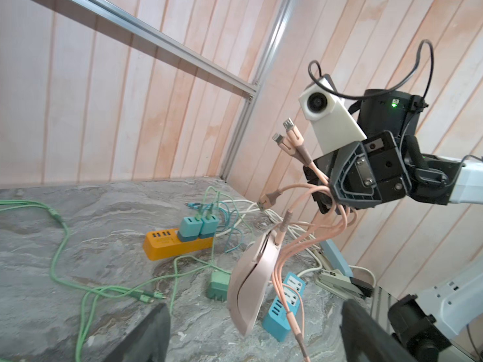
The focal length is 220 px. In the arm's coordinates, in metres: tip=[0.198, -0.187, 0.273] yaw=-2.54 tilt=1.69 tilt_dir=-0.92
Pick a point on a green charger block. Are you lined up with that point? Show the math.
Green charger block: pixel (219, 279)
Spot straight below the gripper: below the image
Gap right in the image ≈ 0.014 m
Gap up in the image ≈ 0.267 m
Image right, in the arm's axes = (cos(yaw), sin(yaw)) = (cos(-2.54), sin(-2.54)) = (-0.824, -0.566)
Image up, in the arm's axes = (-sin(yaw), cos(yaw)) = (0.566, -0.824)
Move = gap right × image right + gap up × image up = 0.014 × (-0.824, -0.566) + 0.267 × (0.566, -0.824) = (0.140, -0.228) m
Goal = tip + move = (0.198, -0.187) + (0.140, -0.228) = (0.338, -0.415) m
Length of the move = √(0.140² + (-0.228)²) = 0.268 m
Lined up (within 0.02 m)? 0.268 ≥ 0.02, so no
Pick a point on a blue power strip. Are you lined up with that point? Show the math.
Blue power strip: pixel (276, 325)
Spot straight below the gripper: below the image
Gap right in the image ≈ 0.131 m
Gap up in the image ≈ 0.218 m
Image right, in the arm's axes = (cos(yaw), sin(yaw)) = (cos(-2.54), sin(-2.54)) = (-0.824, -0.566)
Image up, in the arm's axes = (-sin(yaw), cos(yaw)) = (0.566, -0.824)
Move = gap right × image right + gap up × image up = 0.131 × (-0.824, -0.566) + 0.218 × (0.566, -0.824) = (0.015, -0.254) m
Goal = tip + move = (0.198, -0.187) + (0.015, -0.254) = (0.213, -0.441) m
Length of the move = √(0.015² + (-0.254)²) = 0.254 m
Lined up (within 0.02 m)? 0.254 ≥ 0.02, so no
